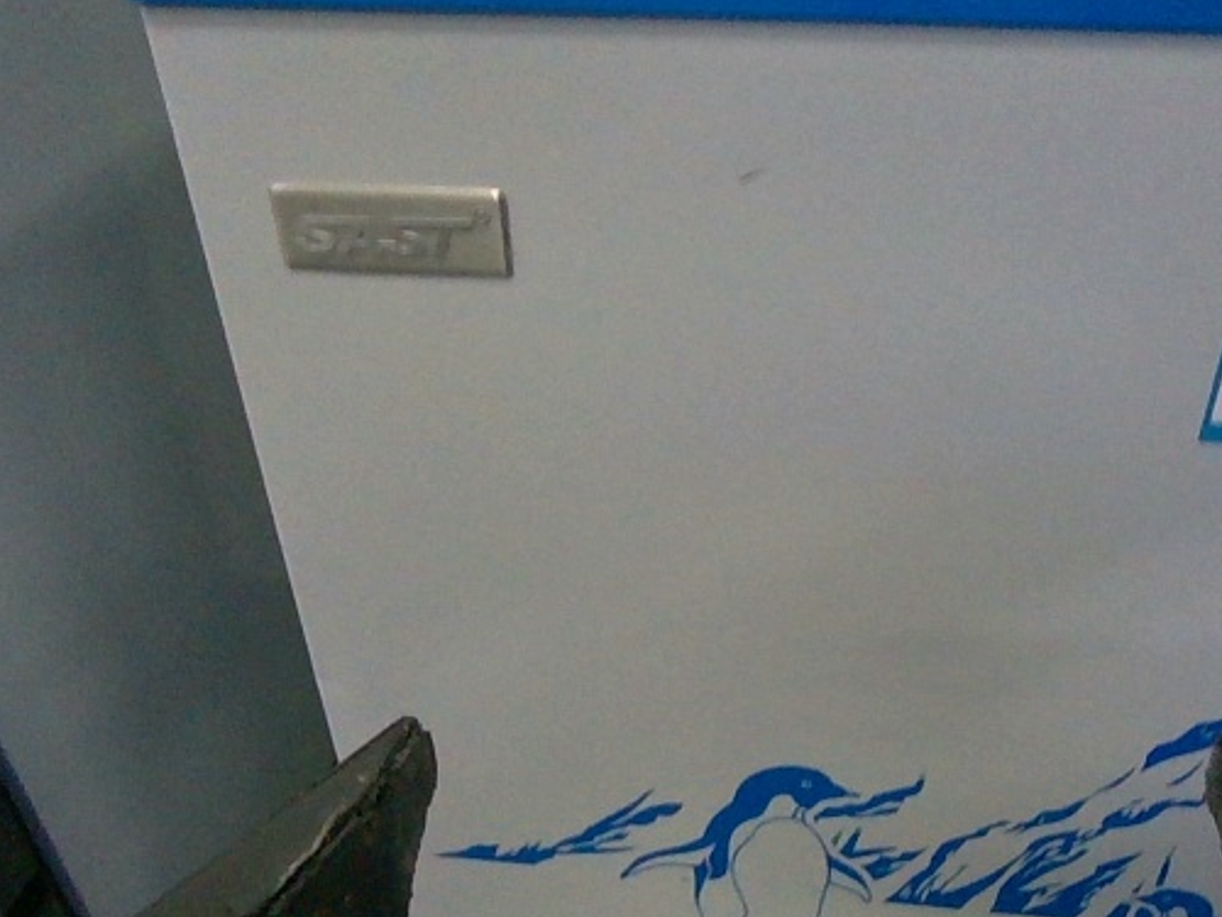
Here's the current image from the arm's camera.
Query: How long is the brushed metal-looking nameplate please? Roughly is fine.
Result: ~7 centimetres
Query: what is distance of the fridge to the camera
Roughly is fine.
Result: ~31 centimetres
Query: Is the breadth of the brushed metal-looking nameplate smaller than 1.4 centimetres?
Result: No
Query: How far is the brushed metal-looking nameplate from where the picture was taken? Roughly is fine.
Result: ~28 centimetres
